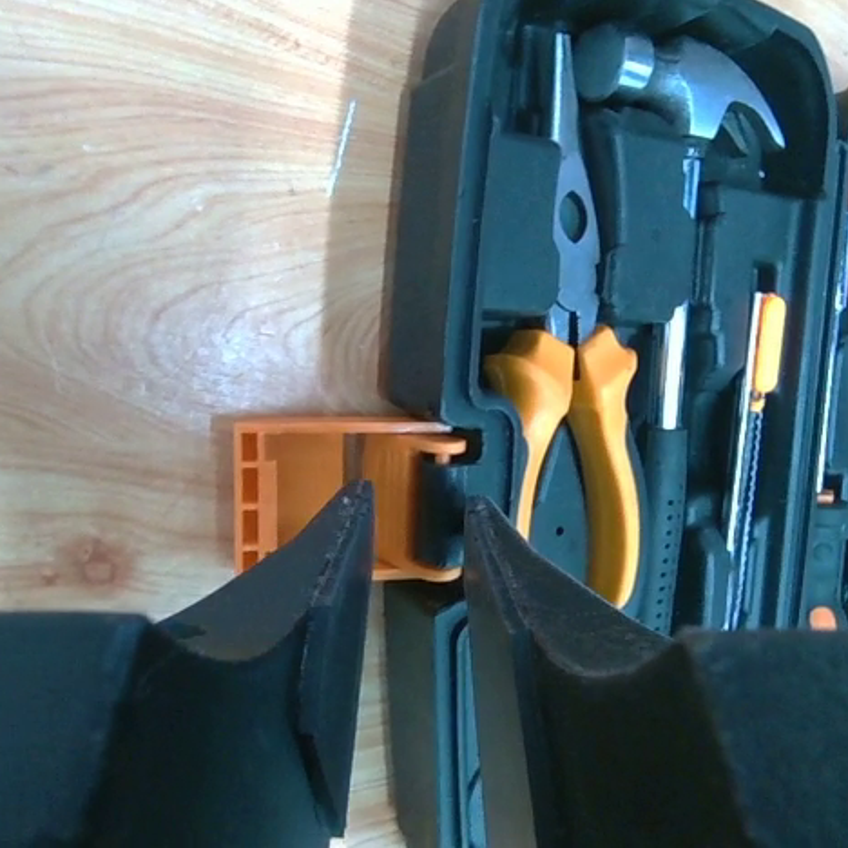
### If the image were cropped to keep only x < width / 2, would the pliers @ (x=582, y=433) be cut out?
yes

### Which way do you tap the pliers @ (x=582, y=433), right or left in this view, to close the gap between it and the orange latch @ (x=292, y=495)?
left

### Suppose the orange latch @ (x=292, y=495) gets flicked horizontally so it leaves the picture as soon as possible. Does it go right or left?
left

